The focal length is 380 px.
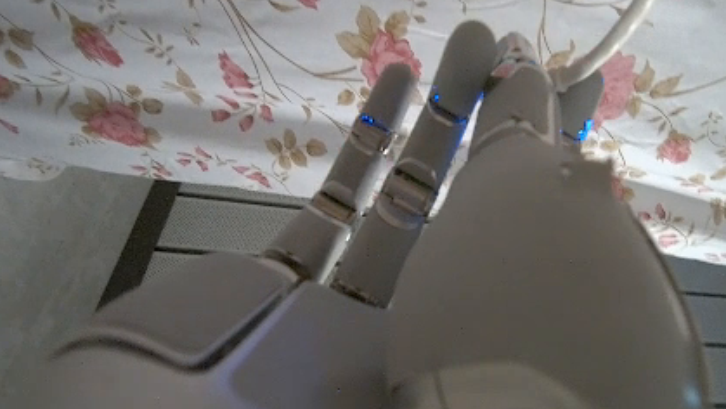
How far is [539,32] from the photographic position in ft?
1.086

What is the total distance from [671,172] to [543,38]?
0.786ft

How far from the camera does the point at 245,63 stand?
40.7 cm

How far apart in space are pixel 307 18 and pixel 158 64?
6.47 inches

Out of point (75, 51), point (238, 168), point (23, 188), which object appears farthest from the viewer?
point (23, 188)

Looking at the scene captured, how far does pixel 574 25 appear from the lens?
0.321 m

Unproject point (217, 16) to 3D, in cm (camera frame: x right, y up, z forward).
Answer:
(-12.6, 15.6, 38.4)

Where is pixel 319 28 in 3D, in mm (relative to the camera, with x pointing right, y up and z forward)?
(-35, 147, 370)

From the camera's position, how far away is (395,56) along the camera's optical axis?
371 millimetres

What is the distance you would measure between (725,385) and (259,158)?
65.69 inches

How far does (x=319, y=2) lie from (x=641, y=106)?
32.9 cm

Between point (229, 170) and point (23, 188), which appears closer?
point (229, 170)

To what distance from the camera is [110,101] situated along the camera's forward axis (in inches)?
18.80

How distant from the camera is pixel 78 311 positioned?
1.110m

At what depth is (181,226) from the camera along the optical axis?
1.354 meters

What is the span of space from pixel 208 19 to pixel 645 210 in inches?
21.86

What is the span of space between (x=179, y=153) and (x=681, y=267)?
5.933 ft

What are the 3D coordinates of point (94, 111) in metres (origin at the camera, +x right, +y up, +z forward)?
(-0.289, 0.093, 0.494)

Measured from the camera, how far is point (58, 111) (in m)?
0.508

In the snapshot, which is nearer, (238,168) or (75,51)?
(75,51)

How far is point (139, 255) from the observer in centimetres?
128.1

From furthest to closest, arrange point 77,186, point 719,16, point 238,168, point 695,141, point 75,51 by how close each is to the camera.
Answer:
point 77,186 > point 238,168 > point 75,51 > point 695,141 > point 719,16

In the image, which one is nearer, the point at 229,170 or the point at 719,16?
the point at 719,16
